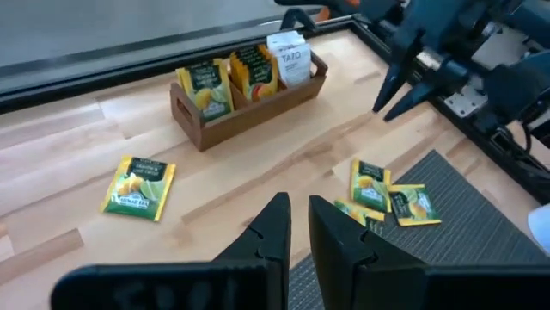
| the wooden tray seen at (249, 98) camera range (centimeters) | 40.8 |
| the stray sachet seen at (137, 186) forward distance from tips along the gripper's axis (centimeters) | 20.5 |
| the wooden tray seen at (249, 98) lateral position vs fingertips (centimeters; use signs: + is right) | -5.2 |
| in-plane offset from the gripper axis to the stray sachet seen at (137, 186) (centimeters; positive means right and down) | (-17.9, 9.1) |
